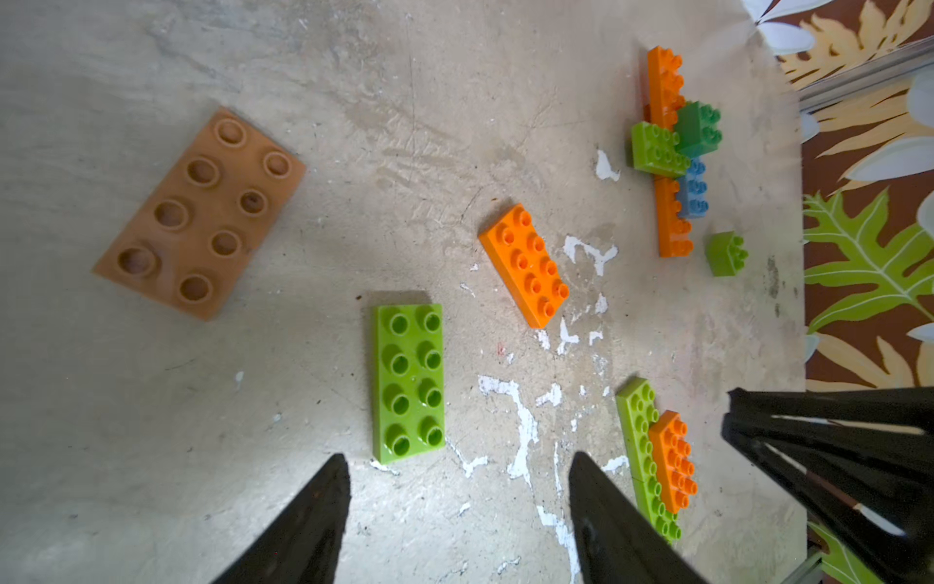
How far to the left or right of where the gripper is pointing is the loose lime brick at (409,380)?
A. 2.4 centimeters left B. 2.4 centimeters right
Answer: A
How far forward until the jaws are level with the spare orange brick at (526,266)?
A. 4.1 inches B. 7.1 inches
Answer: A
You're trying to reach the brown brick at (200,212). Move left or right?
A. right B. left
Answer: B
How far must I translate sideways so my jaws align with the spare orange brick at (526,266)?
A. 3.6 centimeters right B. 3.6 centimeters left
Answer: A
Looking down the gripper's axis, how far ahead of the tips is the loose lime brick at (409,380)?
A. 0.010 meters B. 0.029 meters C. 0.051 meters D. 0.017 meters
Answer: C
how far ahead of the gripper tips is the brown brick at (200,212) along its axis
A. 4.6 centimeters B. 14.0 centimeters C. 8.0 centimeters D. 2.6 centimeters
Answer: A
